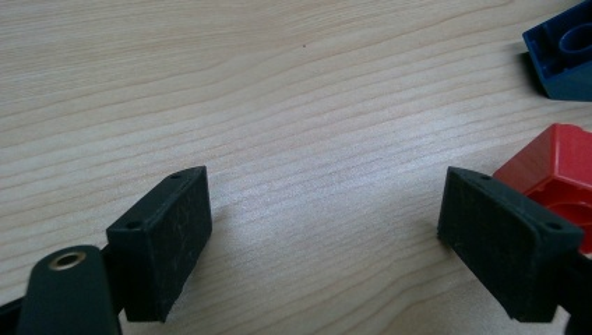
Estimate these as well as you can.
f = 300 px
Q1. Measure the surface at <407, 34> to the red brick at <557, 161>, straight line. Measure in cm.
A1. 9.8

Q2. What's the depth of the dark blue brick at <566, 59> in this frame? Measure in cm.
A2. 12.4

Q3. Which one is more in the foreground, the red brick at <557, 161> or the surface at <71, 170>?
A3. red brick at <557, 161>

